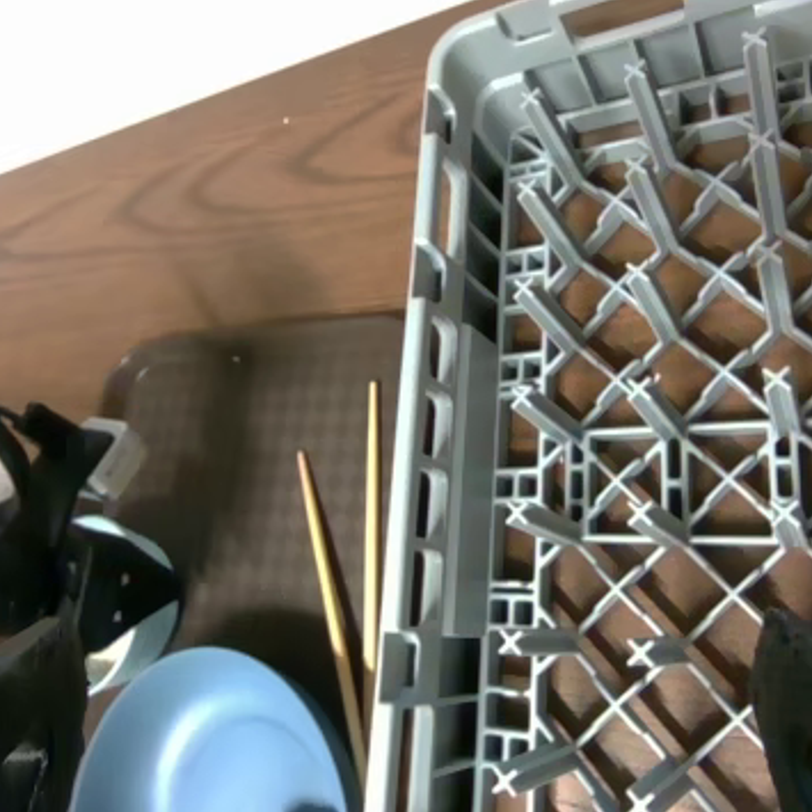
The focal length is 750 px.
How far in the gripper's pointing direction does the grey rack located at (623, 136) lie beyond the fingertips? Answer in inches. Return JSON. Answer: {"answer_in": 15.6}
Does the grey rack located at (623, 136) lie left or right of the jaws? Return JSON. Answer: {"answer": "right"}
